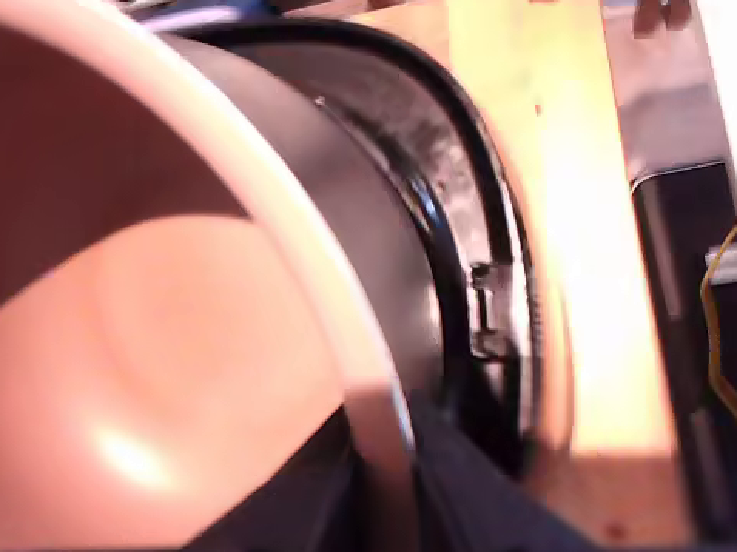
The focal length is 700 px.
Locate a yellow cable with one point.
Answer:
(708, 323)

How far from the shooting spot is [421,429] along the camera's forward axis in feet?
0.370

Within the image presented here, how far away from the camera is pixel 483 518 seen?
0.282ft

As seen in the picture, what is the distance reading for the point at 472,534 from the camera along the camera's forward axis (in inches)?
3.28

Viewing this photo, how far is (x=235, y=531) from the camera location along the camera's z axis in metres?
0.084

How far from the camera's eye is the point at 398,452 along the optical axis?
4.08 inches

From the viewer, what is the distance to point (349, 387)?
10.2 centimetres

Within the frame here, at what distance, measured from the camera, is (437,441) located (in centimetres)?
10.8
